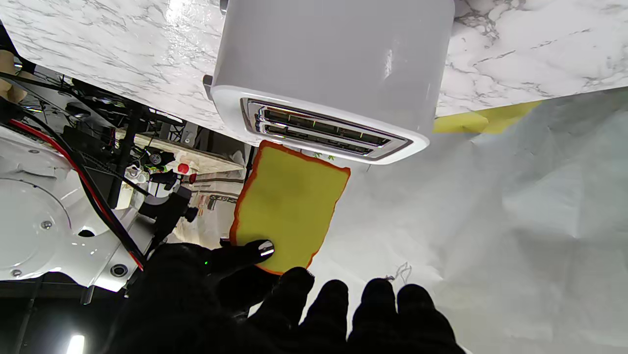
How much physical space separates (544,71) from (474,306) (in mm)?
553

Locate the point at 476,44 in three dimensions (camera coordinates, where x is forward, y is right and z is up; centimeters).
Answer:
(33.9, 21.4, 18.2)

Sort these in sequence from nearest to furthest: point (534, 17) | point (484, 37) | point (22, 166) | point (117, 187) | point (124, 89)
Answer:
point (22, 166) < point (534, 17) < point (484, 37) < point (124, 89) < point (117, 187)

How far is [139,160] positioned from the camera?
5.290ft

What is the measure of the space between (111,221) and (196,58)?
0.396 m

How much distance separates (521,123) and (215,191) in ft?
6.047

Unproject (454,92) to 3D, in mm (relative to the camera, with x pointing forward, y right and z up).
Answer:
(449, 246, 161)

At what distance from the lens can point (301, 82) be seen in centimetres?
22.4

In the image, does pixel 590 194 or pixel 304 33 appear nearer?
pixel 304 33

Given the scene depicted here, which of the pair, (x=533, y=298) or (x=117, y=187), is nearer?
(x=533, y=298)

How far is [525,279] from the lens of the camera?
60.8cm

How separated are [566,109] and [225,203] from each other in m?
1.732

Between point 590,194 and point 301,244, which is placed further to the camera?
point 590,194

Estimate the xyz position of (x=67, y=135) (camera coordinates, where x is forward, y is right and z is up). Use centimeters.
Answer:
(100.2, -90.9, 19.7)

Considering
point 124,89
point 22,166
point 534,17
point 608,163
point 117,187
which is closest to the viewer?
point 22,166

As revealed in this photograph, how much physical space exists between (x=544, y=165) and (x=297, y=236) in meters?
0.711

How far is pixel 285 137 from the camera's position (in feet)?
1.090

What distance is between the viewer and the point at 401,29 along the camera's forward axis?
240 millimetres

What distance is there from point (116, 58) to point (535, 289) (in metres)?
1.046

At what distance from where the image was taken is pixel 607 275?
0.510m

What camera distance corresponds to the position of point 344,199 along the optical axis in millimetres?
948

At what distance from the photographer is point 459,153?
77.1 cm

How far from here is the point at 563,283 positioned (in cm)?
55.3
